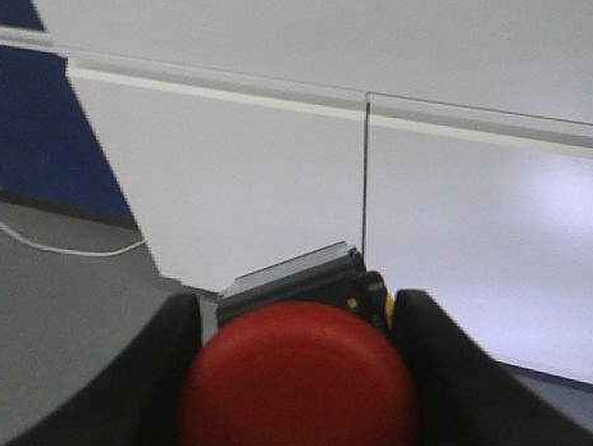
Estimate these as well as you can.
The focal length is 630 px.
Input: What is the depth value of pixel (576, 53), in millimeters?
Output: 527
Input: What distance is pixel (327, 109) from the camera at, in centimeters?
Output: 68
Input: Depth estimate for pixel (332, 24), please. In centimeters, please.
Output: 58
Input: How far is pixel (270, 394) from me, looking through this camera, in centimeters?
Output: 9
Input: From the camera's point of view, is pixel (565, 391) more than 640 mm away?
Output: Yes
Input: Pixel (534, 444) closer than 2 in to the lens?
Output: No
